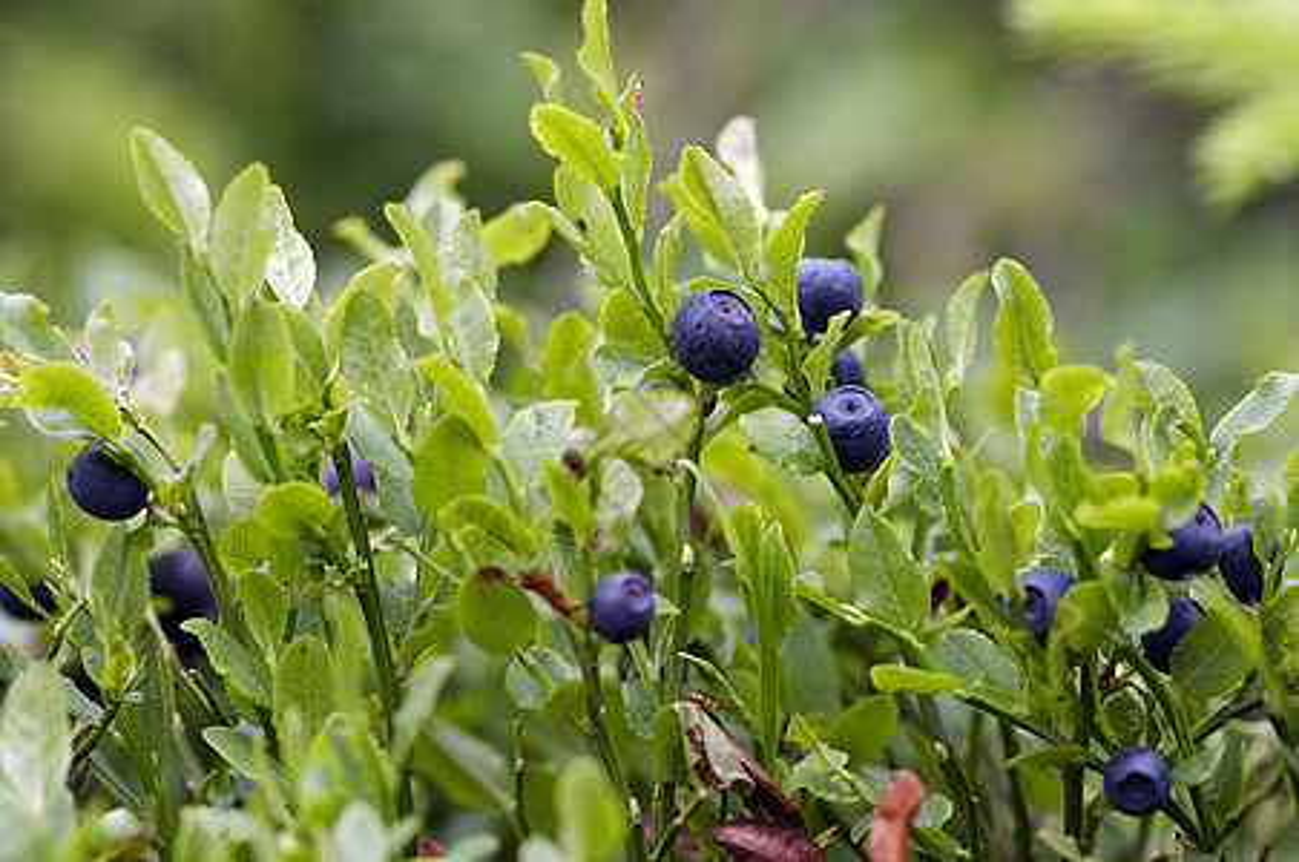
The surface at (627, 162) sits seven inches from the camera.
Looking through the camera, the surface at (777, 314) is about seven inches away.
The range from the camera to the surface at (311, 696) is seven inches.
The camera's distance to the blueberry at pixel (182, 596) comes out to nine inches.
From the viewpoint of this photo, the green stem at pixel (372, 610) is seven inches away.
